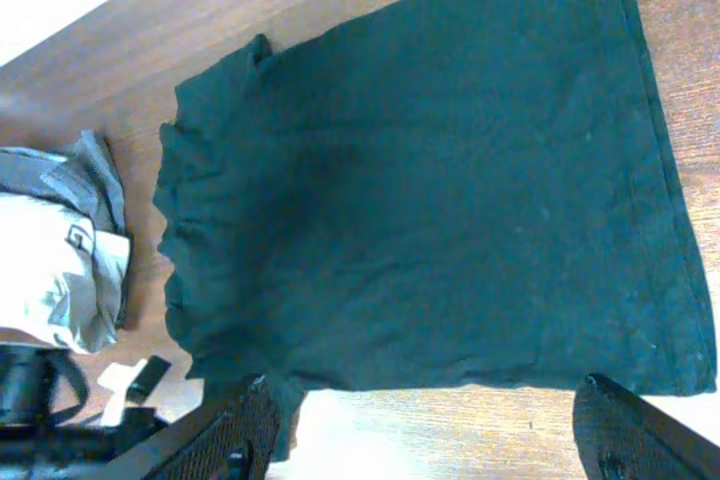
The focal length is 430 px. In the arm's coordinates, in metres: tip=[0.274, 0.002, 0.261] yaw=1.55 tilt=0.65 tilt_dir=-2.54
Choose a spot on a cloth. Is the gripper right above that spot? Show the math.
Cloth: pixel (419, 200)
Where the gripper would land: (564, 310)
Error right in the picture ≈ -0.126 m
Error up in the picture ≈ 0.096 m
Picture right, in the arm's axes = (cos(yaw), sin(yaw)) = (cos(1.55), sin(1.55)) = (0.021, 1.000)
Picture up, in the arm's axes = (-sin(yaw), cos(yaw)) = (-1.000, 0.021)
Move = error right × picture right + error up × picture up = -0.126 × (0.021, 1.000) + 0.096 × (-1.000, 0.021) = (-0.099, -0.124) m
New position = tip + move = (0.274, 0.002) + (-0.099, -0.124) = (0.175, -0.122) m
Distance to move = √((-0.099)² + (-0.124)²) = 0.159 m
Lined up (within 0.02 m)? 0.159 ≥ 0.02, so no
